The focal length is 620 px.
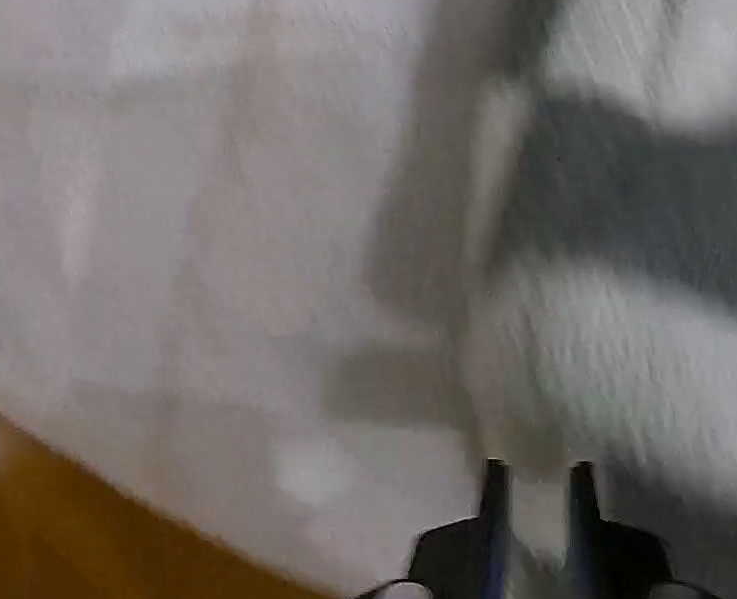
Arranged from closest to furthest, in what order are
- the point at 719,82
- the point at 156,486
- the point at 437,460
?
the point at 719,82
the point at 437,460
the point at 156,486

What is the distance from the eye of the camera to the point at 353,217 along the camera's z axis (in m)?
0.178

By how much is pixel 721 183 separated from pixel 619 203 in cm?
2.1

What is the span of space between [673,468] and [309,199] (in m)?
0.127

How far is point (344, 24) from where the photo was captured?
0.603 ft

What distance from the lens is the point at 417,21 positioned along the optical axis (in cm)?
17.5

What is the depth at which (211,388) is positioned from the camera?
198mm

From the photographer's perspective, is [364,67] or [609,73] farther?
[364,67]

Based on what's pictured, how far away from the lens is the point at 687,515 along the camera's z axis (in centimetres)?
10.8

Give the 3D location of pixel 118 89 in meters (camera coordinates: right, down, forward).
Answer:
(-0.100, -0.079, 0.214)

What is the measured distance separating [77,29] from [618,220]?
0.232m

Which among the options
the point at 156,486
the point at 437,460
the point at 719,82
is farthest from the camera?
the point at 156,486

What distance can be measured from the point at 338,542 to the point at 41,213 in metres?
0.173

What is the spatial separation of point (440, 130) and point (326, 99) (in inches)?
1.55

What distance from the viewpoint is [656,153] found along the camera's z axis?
10.6cm

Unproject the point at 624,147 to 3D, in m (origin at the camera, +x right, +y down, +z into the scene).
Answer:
(0.048, -0.030, 0.107)

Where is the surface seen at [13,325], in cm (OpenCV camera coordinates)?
(-15.8, 0.9, 23.5)

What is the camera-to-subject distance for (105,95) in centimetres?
21.6

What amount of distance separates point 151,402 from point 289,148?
3.92 inches

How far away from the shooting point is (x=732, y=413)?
0.339ft

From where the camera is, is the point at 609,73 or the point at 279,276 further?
the point at 279,276

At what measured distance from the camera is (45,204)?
22.6cm

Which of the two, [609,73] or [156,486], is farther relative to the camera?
[156,486]
